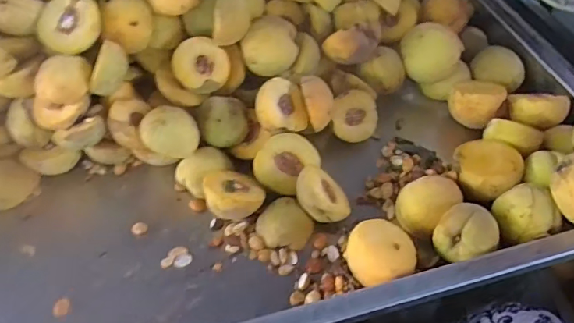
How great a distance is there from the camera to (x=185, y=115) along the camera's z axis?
0.523m

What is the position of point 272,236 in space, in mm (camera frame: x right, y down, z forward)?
(-15, 78, 488)

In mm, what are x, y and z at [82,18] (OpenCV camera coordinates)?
(-222, -155, 507)

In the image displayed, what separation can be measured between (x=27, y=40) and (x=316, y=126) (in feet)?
1.134

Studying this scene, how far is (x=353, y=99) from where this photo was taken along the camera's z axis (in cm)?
57.6

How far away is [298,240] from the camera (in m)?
0.494

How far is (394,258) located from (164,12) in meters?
0.374

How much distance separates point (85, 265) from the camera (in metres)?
0.487

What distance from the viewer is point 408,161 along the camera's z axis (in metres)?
0.559

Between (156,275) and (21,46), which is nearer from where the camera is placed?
(156,275)

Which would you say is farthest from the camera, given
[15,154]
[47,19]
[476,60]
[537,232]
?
[476,60]

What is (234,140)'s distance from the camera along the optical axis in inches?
21.96

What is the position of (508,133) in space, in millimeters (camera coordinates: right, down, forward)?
(252, -32, 533)

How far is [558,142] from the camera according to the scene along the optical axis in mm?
538

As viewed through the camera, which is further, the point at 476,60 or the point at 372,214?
the point at 476,60

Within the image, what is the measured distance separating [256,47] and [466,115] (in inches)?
10.72

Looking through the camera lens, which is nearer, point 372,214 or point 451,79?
point 372,214

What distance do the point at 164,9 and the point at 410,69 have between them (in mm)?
321

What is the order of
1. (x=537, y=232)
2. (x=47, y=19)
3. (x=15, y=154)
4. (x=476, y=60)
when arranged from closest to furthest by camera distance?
(x=537, y=232) < (x=47, y=19) < (x=15, y=154) < (x=476, y=60)

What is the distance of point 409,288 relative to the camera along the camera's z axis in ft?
1.323

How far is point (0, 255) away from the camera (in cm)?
49.6

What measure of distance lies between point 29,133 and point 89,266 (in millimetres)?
178

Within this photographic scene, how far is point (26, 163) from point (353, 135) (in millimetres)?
386
